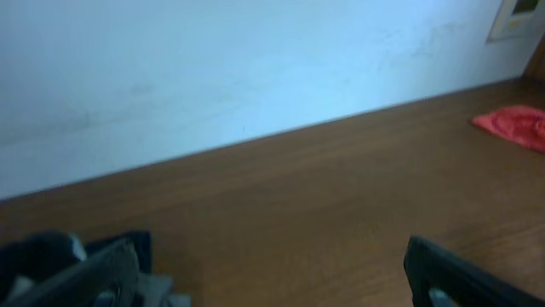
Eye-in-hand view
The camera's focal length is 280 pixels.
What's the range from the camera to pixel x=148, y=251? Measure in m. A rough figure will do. 0.43 metres
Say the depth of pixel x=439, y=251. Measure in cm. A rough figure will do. 8 centimetres
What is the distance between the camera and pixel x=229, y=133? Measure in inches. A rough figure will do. 25 inches
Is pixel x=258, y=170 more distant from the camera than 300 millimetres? yes
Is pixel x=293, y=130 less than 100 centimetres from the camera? yes
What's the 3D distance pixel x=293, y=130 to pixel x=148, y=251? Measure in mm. 407 millimetres
